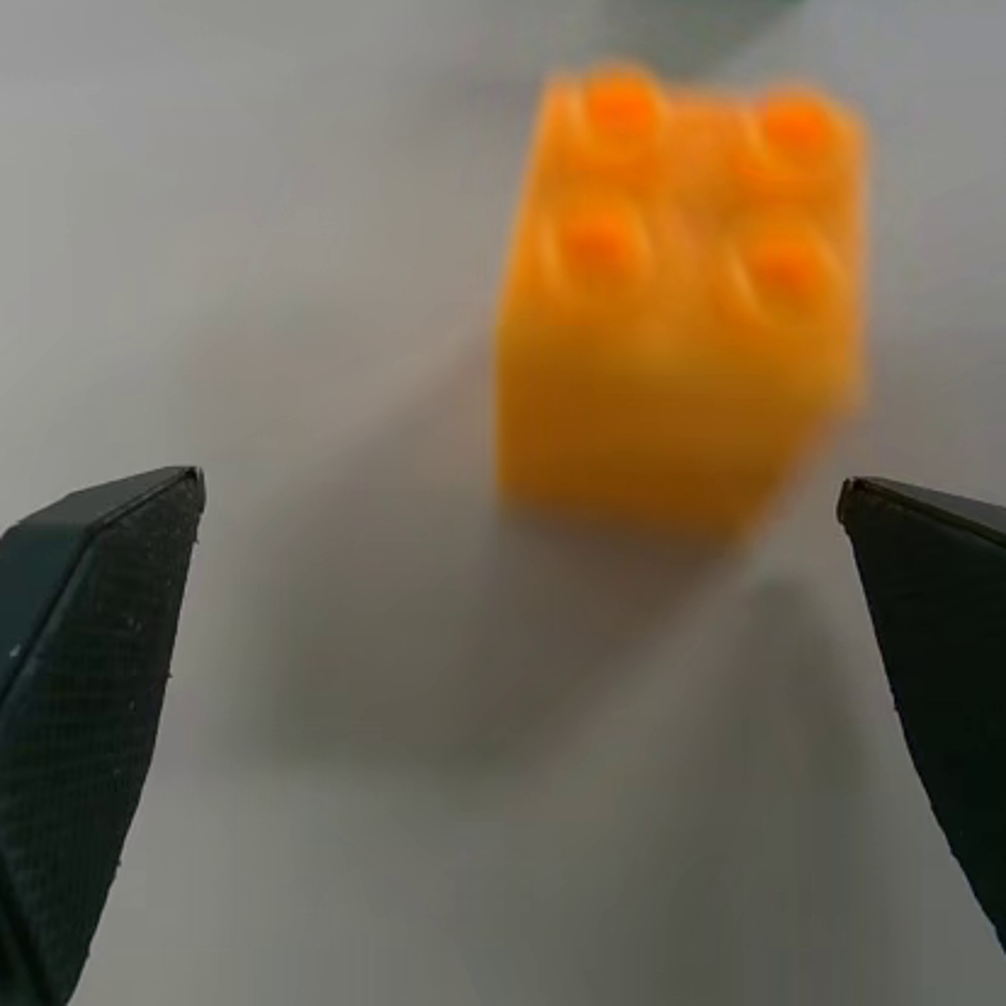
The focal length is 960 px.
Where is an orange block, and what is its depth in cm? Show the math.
Pixel: (681, 302)
Opposite edges: (506, 283), (861, 323)
Size in the image = sqrt((861 - 506)^2 + (323 - 283)^2) = 357 px
Actual size: about 3.3 cm
Depth = focal length * actual size / size in the image = 960 * 3.3 / 357 = 8.9 cm
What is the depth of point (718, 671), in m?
0.101
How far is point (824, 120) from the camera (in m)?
0.097
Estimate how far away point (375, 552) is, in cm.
11.1
